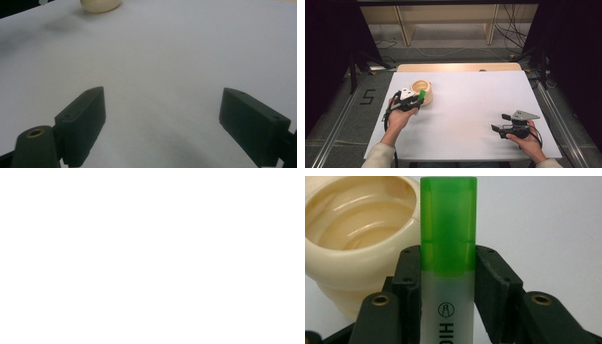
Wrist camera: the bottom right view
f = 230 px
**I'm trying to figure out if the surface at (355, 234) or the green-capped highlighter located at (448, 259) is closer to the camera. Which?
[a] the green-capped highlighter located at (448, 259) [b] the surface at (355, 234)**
a

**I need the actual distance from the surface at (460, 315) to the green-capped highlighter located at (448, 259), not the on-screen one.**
0.024 m

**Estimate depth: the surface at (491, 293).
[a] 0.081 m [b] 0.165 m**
a

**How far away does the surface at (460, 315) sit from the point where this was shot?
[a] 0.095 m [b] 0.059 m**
a

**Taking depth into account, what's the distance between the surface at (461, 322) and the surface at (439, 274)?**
0.022 m

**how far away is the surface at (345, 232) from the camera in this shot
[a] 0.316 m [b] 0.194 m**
b

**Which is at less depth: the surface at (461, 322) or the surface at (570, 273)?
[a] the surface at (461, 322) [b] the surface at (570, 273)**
a

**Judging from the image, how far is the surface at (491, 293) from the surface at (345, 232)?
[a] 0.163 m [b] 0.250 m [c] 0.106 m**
a

